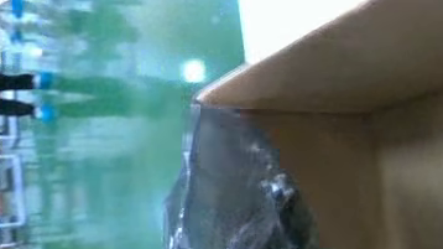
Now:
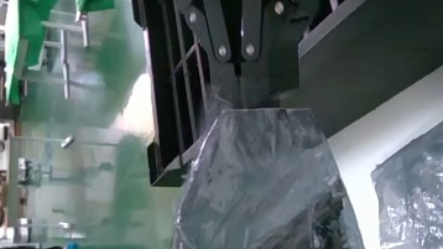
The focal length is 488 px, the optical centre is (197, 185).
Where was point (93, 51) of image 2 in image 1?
out of view
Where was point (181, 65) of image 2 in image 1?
out of view
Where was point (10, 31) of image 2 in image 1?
out of view
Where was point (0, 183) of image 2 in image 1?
out of view
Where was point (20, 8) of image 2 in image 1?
out of view
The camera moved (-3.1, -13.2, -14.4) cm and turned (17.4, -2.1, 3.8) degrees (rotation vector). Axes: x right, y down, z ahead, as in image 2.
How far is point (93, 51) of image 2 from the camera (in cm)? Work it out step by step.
In image 1: out of view, so can't triangulate
Estimated depth ≈ 462.9 cm
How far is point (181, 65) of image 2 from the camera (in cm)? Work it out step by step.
In image 1: out of view, so can't triangulate
Estimated depth ≈ 67.8 cm
